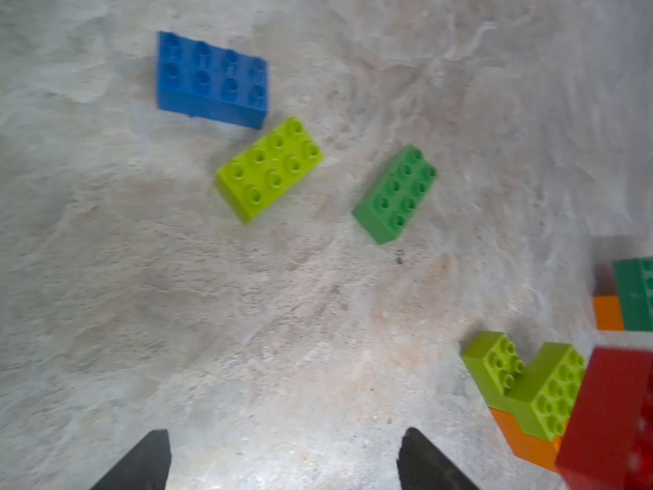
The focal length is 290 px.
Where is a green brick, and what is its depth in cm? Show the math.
Position in the image: (395, 194)
Edges: (369, 233), (422, 155)
Span in the image = sqrt((422 - 369)^2 + (233 - 155)^2) = 94 px
Physical span: about 6.5 cm
Distance = focal length * physical span / span in the image = 290 * 6.5 / 94 = 20.1 cm
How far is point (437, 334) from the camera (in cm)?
22.1
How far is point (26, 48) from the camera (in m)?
0.15
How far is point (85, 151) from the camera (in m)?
0.16
